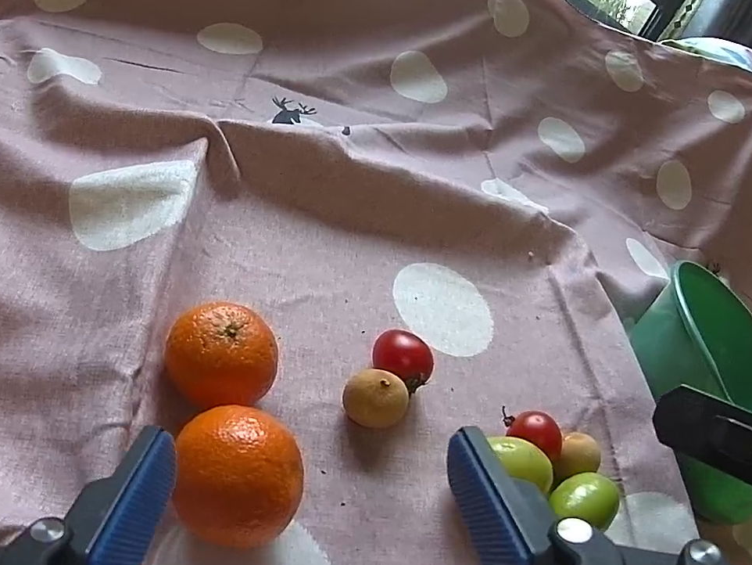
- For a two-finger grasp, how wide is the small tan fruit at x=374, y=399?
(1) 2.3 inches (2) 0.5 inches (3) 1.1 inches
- 3
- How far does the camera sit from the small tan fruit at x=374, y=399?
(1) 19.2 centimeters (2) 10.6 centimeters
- 1
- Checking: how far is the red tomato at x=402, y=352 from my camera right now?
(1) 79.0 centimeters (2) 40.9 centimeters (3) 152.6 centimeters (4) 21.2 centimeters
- 4
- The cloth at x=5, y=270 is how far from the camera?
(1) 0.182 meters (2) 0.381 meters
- 1
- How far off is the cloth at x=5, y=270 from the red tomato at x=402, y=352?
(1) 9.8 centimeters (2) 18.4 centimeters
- 2
